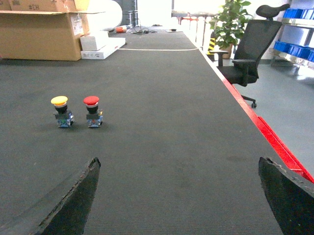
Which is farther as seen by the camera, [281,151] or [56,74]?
[56,74]

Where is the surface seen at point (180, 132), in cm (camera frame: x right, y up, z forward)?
(5.4, -2.8, 51.6)

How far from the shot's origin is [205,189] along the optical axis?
0.359 metres

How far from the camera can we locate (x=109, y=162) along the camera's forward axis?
0.414m

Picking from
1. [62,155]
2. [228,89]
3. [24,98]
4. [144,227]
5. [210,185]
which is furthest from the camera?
[228,89]

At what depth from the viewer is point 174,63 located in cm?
111.4

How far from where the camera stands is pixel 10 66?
102.5 cm

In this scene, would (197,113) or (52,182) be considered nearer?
(52,182)

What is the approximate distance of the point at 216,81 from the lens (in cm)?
87.1

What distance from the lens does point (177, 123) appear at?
0.554m

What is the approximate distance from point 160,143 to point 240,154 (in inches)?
7.33

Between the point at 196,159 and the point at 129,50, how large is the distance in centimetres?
119.2

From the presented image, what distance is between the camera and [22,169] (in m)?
0.396

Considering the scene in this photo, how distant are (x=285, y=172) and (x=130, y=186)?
312 mm

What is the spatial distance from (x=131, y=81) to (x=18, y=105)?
1.370 ft

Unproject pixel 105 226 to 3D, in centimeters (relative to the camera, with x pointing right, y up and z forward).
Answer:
(-8.3, -16.0, 30.0)

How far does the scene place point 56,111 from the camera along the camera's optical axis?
60.3 centimetres

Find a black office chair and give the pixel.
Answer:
[247, 49]
